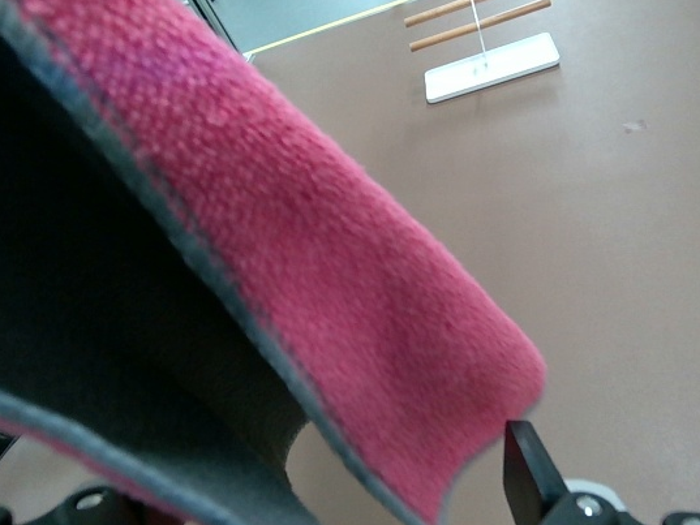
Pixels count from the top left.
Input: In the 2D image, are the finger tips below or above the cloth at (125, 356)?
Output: In the 2D image, the finger tips are below the cloth at (125, 356).
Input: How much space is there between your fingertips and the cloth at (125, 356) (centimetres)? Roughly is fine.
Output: I estimate 8 centimetres.
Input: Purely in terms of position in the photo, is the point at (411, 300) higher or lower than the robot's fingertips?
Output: The point at (411, 300) is higher in the photo.
